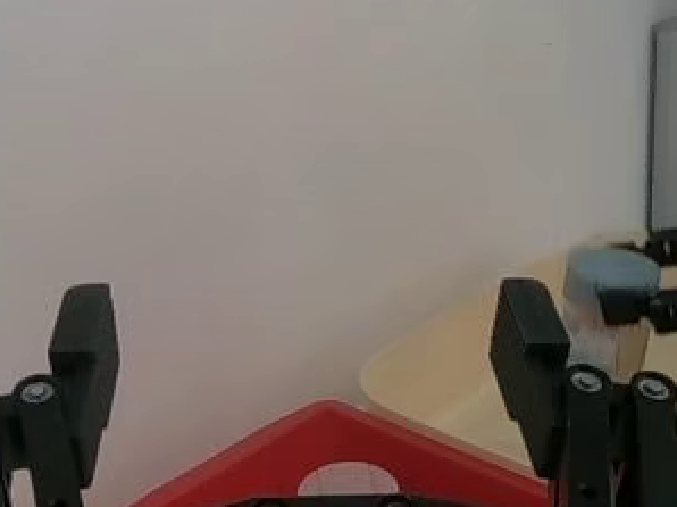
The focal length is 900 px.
Between point (228, 142) and point (530, 12), the one that comes first in depth is point (228, 142).
The range from the camera to point (487, 280) is 81.6 centimeters.
In the comparison between point (628, 198) and point (573, 1), the closer to the camera is point (573, 1).
The 3D distance between point (530, 12) and point (666, 64) comes to 29.2 centimeters.
Measured from the camera, point (578, 158) is 91.6 centimeters away.
Measured point to point, point (573, 1) and point (628, 198) are 26.8 centimeters apart.
